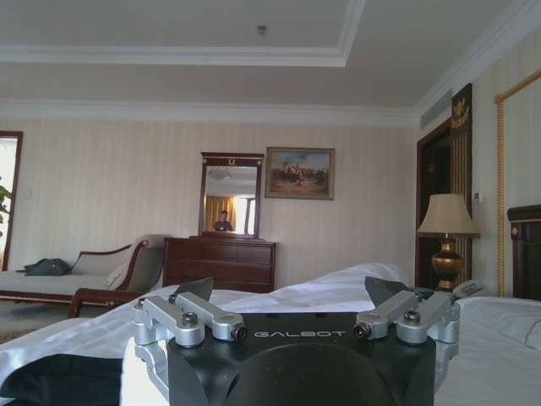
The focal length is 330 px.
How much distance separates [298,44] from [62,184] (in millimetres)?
3135

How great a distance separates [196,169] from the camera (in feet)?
12.651

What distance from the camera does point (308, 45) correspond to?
2810 mm

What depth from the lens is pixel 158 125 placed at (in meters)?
3.927

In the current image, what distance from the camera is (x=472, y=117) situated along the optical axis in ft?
8.439

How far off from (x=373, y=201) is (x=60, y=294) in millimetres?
3275

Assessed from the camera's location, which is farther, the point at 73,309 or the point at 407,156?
the point at 407,156

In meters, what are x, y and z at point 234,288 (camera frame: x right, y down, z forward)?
(-0.367, 0.803, 3.264)

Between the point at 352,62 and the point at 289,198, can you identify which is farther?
the point at 289,198

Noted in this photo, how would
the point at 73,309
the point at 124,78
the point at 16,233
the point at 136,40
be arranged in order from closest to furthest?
the point at 73,309 → the point at 136,40 → the point at 124,78 → the point at 16,233

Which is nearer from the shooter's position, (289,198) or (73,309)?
(73,309)

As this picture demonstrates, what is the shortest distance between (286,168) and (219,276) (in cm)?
139.7

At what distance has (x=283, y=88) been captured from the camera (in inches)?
132.96

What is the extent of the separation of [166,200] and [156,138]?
2.476 ft

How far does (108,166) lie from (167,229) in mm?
1050

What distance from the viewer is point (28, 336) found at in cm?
153.8

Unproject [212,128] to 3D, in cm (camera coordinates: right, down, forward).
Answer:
(-69.3, -89.7, 388.6)

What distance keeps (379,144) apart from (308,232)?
1.267 m

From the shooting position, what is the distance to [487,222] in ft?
7.544

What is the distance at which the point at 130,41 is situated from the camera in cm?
286.3

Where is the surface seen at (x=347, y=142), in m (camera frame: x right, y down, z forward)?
(0.857, -0.718, 3.775)

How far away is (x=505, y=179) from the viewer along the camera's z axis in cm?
212.4

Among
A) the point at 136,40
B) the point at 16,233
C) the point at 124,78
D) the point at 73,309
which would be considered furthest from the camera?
the point at 16,233
